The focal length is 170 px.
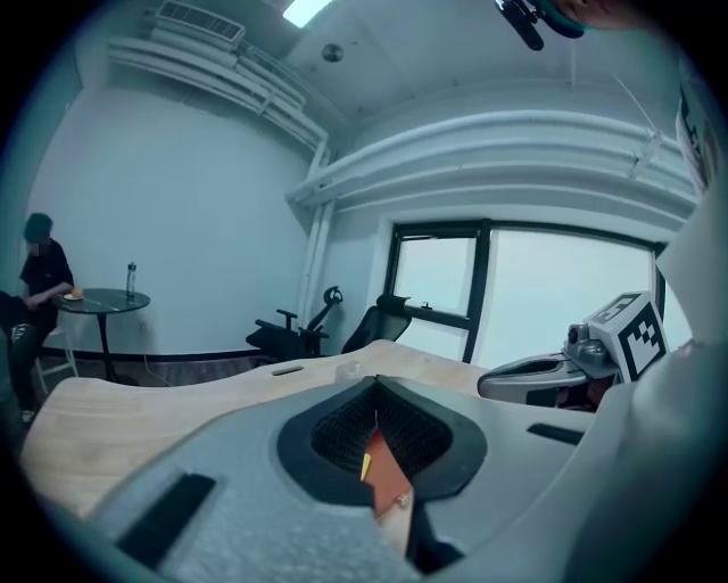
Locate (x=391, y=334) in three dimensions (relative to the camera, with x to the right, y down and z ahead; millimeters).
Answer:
(160, 305, 1197)

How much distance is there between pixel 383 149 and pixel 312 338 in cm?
153.1

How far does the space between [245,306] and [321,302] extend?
860 millimetres

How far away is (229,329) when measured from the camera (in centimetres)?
152.8

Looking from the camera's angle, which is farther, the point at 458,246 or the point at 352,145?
the point at 352,145

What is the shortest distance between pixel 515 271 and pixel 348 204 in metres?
1.846

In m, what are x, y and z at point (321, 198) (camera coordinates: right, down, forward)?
(-0.541, -1.046, 1.766)

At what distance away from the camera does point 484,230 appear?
122.6 cm

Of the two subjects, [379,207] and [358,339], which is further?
[379,207]

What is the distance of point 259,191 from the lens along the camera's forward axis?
5.149 feet

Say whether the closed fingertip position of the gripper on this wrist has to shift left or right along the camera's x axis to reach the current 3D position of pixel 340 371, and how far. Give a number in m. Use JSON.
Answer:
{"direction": "left", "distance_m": 0.065}

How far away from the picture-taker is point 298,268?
6.922 feet

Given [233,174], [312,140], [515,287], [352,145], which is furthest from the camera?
[352,145]

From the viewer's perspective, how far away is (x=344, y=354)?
2.425 feet

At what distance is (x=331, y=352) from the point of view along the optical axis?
1799 millimetres

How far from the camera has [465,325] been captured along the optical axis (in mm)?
1297

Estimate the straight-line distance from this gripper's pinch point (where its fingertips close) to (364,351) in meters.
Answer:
0.760

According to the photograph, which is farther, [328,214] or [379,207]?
[328,214]

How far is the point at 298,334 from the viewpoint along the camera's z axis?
169.8 cm

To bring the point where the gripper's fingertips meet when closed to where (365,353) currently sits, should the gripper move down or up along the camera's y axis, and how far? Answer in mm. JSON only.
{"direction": "down", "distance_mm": 247}

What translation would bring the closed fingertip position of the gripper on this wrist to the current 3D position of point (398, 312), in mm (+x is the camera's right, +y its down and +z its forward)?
(217, 109, 1192)

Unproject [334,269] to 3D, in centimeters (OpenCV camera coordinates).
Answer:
(-39.0, -25.1, 191.8)

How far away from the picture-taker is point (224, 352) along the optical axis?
1485 millimetres

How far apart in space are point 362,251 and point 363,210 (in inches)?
19.04

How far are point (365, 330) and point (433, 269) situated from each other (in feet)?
2.789

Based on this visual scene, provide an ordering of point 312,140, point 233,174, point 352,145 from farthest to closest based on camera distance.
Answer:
point 352,145
point 312,140
point 233,174

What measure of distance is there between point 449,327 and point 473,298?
32.6cm
